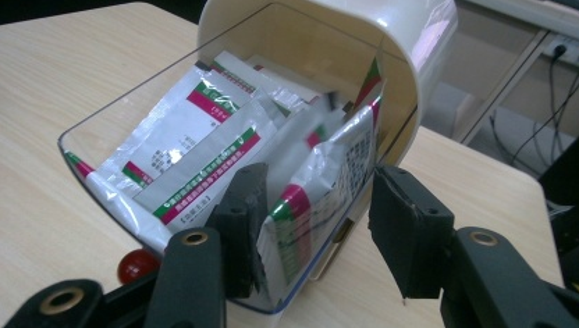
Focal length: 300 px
which of the small red knob seen at (138, 264) and the surface at (181, 129) does the camera see from farther away Answer: The surface at (181, 129).
which of the surface at (36, 271) and the surface at (185, 205) does the camera see from farther away Answer: The surface at (36, 271).
which of the surface at (542, 152) and the surface at (54, 161) does the camera see from farther away Answer: The surface at (542, 152).
which of the surface at (515, 21) and the surface at (183, 243) does the camera see from farther away Answer: The surface at (515, 21).
how far away is the surface at (185, 205) from the small red knob seen at (138, 264) Answer: 0.032 m.
